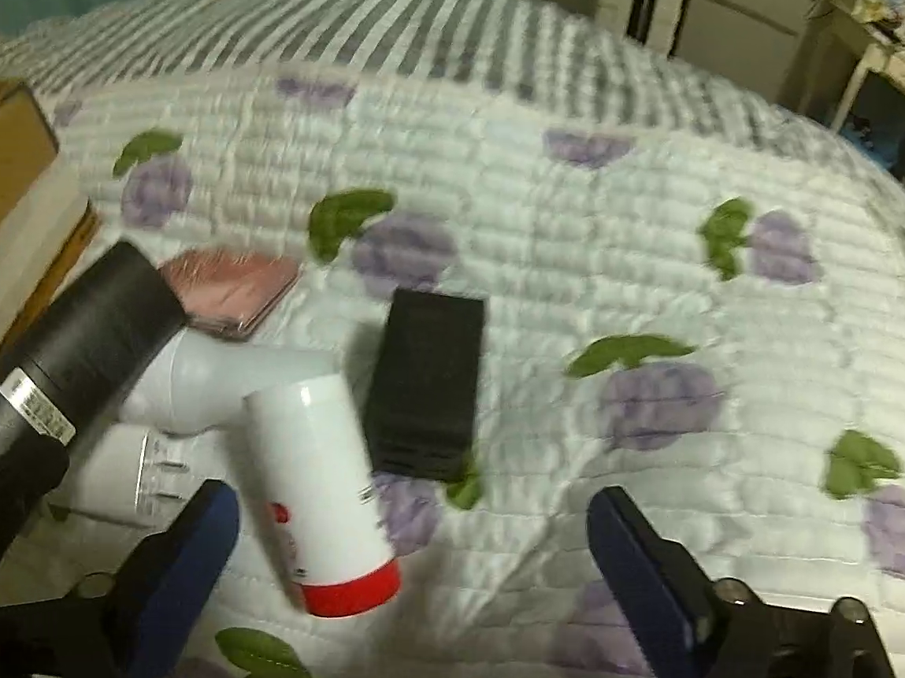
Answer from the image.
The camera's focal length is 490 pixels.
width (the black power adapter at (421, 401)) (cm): 3.4
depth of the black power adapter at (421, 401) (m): 0.154
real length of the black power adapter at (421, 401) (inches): 2.6
